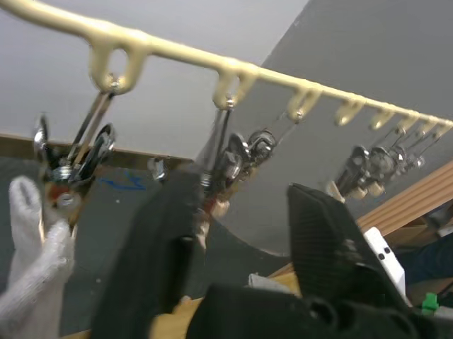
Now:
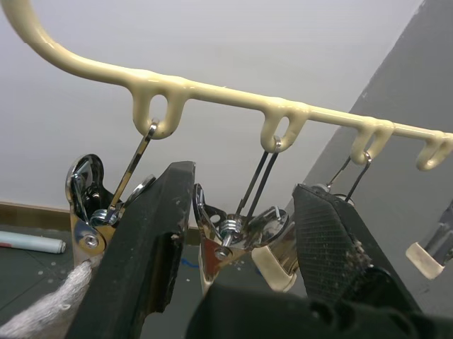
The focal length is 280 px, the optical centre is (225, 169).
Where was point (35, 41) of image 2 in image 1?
out of view
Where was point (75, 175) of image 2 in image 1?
moved
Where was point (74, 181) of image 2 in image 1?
moved
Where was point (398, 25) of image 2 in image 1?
out of view
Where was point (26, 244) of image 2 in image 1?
out of view
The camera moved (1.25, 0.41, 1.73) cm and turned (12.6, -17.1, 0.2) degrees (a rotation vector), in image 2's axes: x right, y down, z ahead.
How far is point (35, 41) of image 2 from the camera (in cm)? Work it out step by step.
Match in image 1: out of view, so can't triangulate
Estimated depth ≈ 8.8 cm
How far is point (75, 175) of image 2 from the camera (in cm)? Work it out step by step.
Match in image 1: it moved, so can't triangulate
Estimated depth ≈ 12.8 cm
